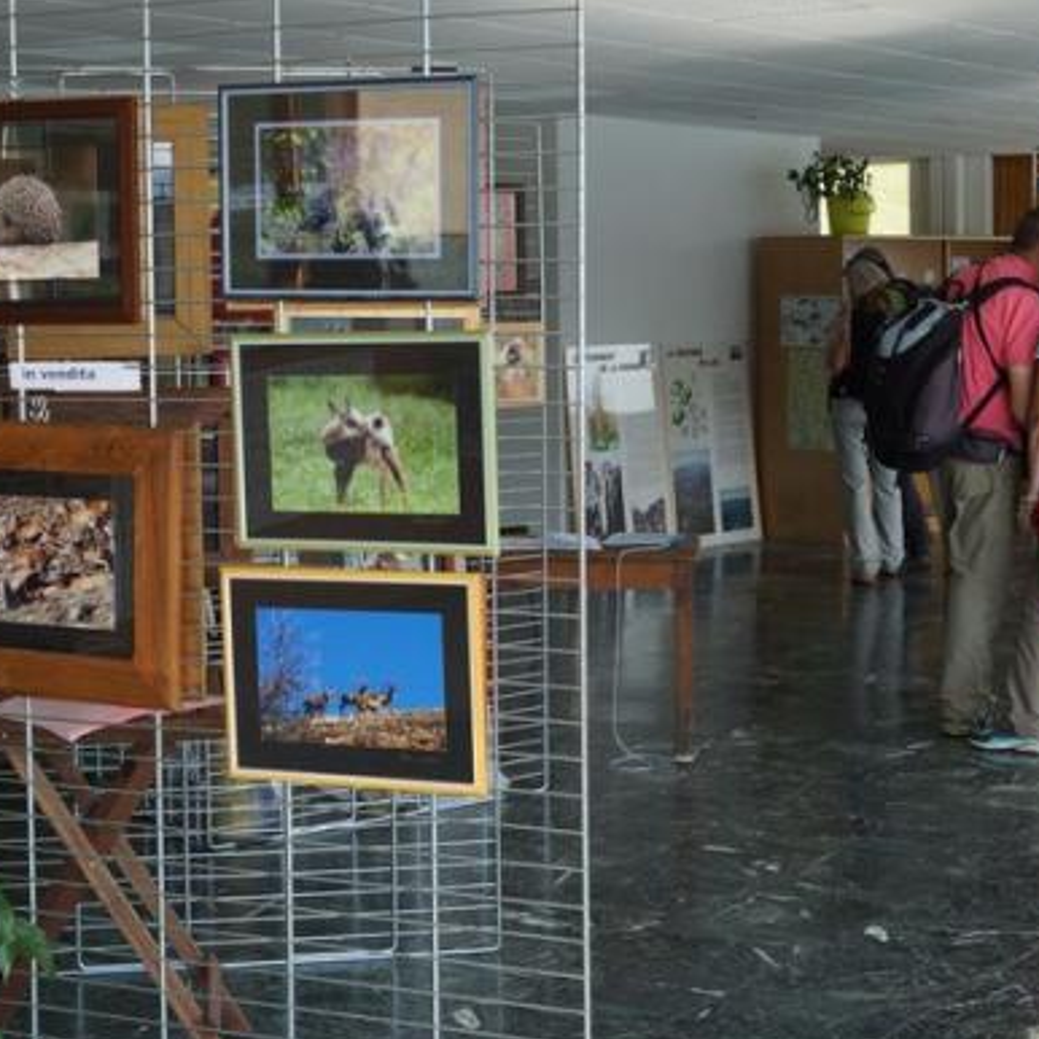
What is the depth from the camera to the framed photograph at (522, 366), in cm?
607.6
